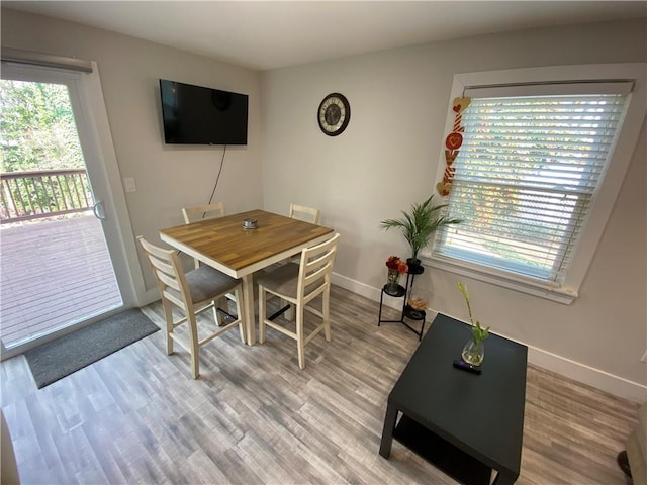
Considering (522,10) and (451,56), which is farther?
(451,56)

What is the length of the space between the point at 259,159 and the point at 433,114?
82.4 inches

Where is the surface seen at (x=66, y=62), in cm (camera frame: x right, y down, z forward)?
(-172, -121, 176)

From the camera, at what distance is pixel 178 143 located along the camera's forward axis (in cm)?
247

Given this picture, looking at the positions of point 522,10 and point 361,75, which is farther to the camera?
point 361,75

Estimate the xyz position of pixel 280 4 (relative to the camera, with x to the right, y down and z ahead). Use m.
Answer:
(-0.25, -1.37, 1.52)

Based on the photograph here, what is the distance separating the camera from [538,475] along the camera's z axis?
138 cm

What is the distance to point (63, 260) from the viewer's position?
221 cm

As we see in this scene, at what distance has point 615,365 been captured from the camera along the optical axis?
1.83 metres

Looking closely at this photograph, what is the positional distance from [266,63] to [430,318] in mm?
3020

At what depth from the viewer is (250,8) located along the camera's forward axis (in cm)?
158

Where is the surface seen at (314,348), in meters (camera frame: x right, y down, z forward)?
(-0.07, 0.86, 2.15)

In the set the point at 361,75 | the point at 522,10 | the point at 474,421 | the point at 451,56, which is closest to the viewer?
the point at 474,421

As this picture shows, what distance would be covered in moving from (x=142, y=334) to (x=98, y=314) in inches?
19.9

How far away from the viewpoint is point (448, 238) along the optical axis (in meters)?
2.27

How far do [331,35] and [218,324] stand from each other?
97.7 inches

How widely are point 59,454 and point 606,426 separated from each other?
316cm

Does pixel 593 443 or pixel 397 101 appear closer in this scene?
pixel 593 443

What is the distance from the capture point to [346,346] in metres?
2.19

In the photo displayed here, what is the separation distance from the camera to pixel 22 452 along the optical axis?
1.39 m

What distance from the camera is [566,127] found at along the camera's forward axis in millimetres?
1662

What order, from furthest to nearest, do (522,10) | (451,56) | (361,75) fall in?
(361,75) → (451,56) → (522,10)

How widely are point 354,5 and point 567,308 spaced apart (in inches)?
96.2
